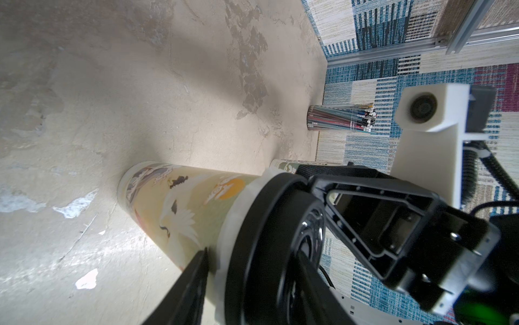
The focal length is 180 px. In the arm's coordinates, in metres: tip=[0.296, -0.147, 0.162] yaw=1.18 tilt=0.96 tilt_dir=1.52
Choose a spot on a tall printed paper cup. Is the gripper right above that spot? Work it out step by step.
Tall printed paper cup: at (177, 201)
Going straight down, the gripper lands at: (130, 193)
Offset right in the picture ≈ -0.009 m (as if seen from straight overhead; perspective puts the point's pixel right of the landing spot)
Offset up in the picture ≈ 0.022 m (as if seen from straight overhead; perspective puts the point's pixel below the landing spot)
Picture right, in the arm's axes = (cos(yaw), sin(yaw)) = (cos(1.18), sin(1.18)) = (0.381, 0.925)
Picture up, in the arm's axes = (-sin(yaw), cos(yaw)) = (-0.925, 0.381)
Move = offset right × picture right + offset up × picture up = -0.009 × (0.381, 0.925) + 0.022 × (-0.925, 0.381) = (-0.024, 0.000) m
Target = tip + move = (0.296, -0.147) + (-0.024, 0.000) = (0.272, -0.147) m
Distance to move = √((-0.024)² + 0.000²) = 0.024 m
Lined up (within 0.02 m)? 0.024 ≥ 0.02, so no
